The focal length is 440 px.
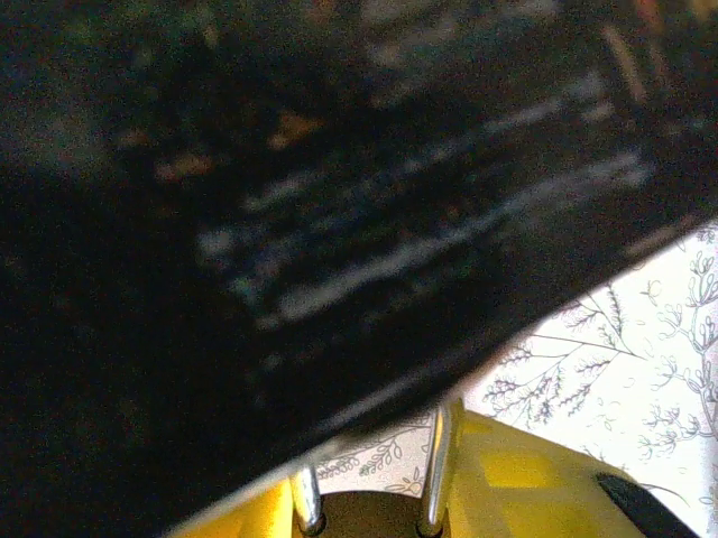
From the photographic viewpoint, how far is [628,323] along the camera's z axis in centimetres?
18.0

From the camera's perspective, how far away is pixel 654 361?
0.618 ft

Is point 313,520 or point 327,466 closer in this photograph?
point 313,520

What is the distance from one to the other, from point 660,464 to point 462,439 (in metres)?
0.18

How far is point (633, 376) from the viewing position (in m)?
0.18

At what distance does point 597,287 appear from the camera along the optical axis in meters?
0.17

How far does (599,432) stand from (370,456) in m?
0.10

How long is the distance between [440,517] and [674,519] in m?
0.04

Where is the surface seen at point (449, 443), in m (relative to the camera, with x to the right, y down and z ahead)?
(0.015, 0.029, 0.074)

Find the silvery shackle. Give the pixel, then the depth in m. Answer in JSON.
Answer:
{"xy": [438, 460], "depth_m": 0.076}

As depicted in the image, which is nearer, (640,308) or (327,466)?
(327,466)

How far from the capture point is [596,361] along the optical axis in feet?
0.58

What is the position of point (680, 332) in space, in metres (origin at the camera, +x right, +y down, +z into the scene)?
(0.140, 0.028, 0.191)

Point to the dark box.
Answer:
(338, 248)

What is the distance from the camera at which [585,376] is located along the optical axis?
0.18 meters

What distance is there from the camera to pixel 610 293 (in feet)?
0.57

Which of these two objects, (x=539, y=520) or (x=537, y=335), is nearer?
(x=539, y=520)

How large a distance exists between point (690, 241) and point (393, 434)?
151 mm

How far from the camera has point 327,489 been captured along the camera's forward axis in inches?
5.77
